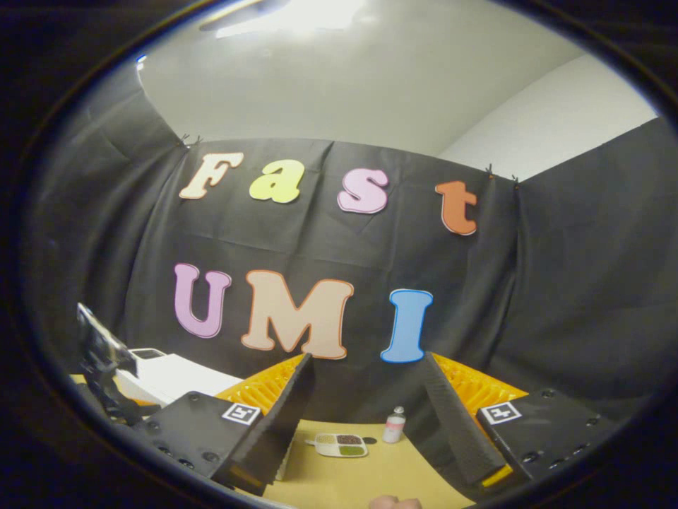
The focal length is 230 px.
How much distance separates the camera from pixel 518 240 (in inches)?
29.53

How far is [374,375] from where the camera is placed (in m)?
0.685

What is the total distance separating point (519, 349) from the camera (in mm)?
551

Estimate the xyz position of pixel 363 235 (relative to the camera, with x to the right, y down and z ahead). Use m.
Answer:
(0.088, -0.081, 0.818)

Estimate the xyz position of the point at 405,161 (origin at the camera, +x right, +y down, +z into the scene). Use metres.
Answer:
(0.284, -0.478, 0.905)

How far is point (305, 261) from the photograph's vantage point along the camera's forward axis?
0.791 meters

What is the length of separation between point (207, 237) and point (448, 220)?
38.75 inches

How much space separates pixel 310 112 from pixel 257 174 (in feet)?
4.502

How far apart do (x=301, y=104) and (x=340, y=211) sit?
155.3 centimetres

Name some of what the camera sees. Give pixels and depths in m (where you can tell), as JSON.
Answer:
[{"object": "bottle", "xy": [395, 423], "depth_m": 0.495}, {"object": "microwave", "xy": [162, 375]}, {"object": "table", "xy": [357, 480]}]

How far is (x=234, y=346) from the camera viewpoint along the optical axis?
72.0 cm

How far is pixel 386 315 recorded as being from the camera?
0.738 metres

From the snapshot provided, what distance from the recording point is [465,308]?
719mm

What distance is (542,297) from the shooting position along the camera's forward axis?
542mm

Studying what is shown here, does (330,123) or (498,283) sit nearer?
(498,283)

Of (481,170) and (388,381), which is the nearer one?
(388,381)

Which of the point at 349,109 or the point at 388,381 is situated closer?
the point at 388,381

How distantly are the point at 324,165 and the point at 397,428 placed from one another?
3.784ft
